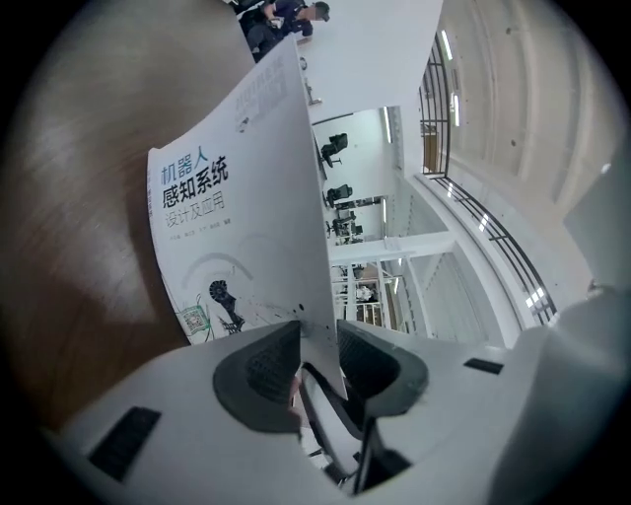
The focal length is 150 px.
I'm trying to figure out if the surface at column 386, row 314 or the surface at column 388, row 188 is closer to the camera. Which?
the surface at column 386, row 314

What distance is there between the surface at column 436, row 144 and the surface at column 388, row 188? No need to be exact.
2.1 m

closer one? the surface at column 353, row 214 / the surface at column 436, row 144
the surface at column 436, row 144

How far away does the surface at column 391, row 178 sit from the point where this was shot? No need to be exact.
4.5 m

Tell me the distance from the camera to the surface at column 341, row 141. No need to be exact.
3.7 m

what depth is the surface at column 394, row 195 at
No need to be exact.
4.9 m

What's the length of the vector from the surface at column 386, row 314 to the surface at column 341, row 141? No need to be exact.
4.4 m

